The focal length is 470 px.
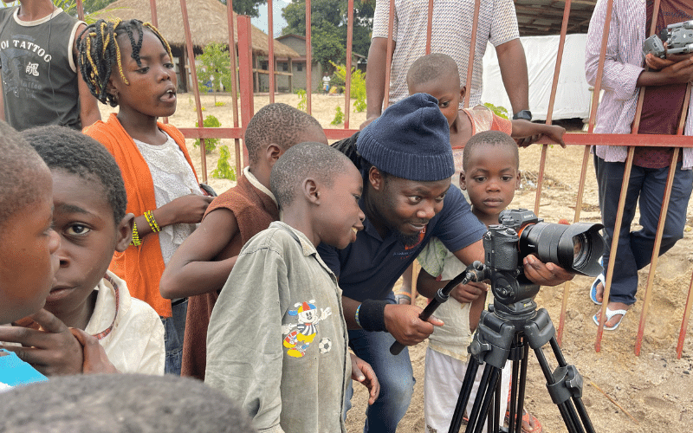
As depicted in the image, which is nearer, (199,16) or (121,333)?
(121,333)

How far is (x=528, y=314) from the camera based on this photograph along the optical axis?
1512 millimetres

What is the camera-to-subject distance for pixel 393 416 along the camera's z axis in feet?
6.63

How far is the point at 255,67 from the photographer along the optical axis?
22.5 m

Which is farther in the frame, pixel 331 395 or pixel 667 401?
pixel 667 401

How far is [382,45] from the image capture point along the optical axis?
2873mm

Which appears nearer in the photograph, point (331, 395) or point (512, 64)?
point (331, 395)

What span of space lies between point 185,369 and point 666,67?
3.03 metres

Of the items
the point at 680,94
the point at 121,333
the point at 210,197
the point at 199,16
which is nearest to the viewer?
the point at 121,333

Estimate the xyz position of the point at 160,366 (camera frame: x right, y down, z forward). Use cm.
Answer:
(-50, 41, 127)

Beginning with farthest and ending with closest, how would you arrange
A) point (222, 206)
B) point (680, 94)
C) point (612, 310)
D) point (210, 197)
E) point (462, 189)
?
1. point (612, 310)
2. point (680, 94)
3. point (462, 189)
4. point (210, 197)
5. point (222, 206)

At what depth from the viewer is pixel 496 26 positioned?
9.14ft

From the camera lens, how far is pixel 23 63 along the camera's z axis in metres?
2.35

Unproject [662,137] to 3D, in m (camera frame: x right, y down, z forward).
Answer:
(1.91, -0.48, 2.83)

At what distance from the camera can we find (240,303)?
1236 mm

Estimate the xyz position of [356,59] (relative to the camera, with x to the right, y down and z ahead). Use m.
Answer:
(0.65, -10.20, 30.31)

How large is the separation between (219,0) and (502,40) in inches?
835

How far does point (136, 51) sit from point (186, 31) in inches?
30.3

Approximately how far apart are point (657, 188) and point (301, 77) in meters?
31.7

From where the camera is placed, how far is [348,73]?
2.87 metres

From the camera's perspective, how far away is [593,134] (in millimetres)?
2799

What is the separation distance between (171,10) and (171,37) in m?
1.00

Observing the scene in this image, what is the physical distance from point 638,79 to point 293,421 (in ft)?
9.18
